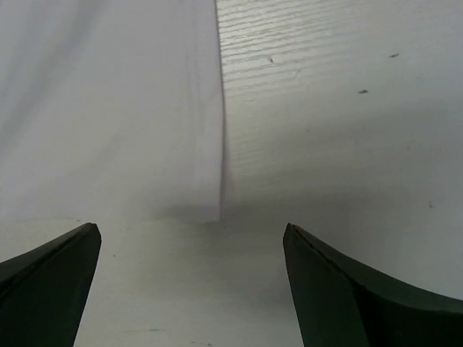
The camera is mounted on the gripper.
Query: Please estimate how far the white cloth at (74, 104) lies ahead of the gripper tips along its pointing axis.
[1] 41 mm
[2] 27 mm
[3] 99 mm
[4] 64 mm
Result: [3] 99 mm
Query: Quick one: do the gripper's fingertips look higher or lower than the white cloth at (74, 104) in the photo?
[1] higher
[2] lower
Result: [2] lower
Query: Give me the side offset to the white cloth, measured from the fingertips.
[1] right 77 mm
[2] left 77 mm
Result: [2] left 77 mm
